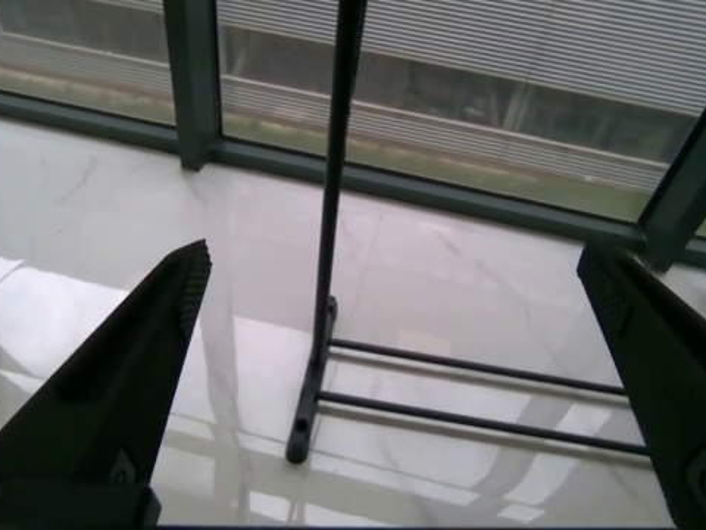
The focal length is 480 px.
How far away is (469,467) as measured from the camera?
90.7 cm

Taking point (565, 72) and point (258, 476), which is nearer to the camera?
point (258, 476)

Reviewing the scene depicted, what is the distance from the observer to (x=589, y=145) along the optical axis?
1.445m

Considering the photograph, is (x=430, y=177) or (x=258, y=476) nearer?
(x=258, y=476)

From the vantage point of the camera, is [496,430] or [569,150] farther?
[569,150]

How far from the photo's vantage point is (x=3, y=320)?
1001 millimetres

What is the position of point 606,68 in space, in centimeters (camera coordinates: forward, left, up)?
(131.1, -69.6, 53.8)

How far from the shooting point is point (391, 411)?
950 millimetres

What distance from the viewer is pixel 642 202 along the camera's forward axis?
5.016ft

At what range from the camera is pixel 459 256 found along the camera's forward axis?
1.336 metres

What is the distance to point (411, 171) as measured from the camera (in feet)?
5.252

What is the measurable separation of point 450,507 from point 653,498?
1.284 feet

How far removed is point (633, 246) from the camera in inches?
58.21

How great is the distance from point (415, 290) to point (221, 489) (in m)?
0.654

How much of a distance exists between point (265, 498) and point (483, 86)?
121.0 centimetres

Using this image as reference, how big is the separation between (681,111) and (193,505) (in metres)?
1.554

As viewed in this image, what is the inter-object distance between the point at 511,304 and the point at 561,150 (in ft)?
1.833

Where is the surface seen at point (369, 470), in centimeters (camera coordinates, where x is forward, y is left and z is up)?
(88.1, -3.1, -37.8)

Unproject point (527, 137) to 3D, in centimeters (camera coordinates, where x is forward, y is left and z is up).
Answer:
(146.0, -53.0, 38.6)

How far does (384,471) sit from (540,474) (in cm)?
30.2

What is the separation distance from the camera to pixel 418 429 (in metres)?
0.954
